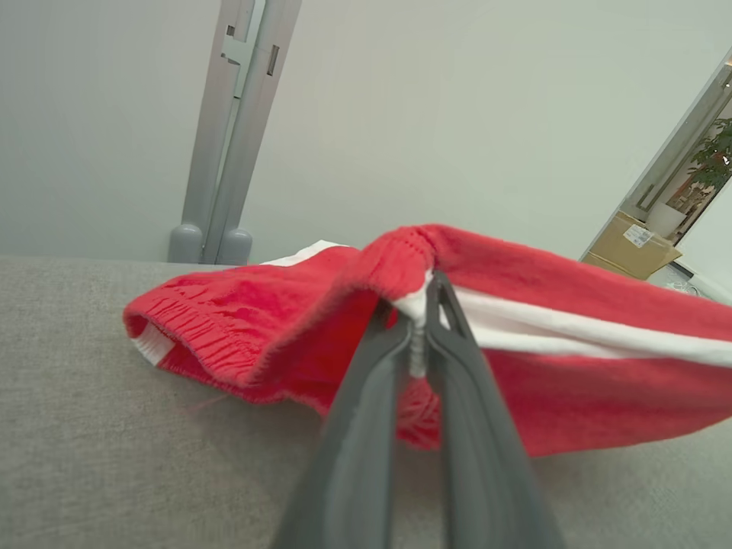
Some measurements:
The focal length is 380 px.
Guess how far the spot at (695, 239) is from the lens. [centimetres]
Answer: Approx. 284.6 cm
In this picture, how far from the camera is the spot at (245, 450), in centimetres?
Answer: Approx. 17.5 cm
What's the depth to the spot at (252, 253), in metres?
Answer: Approx. 0.622 m
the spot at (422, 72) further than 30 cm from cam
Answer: Yes
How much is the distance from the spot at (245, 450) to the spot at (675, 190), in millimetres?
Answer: Approx. 5093 mm
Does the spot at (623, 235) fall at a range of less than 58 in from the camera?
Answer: Yes
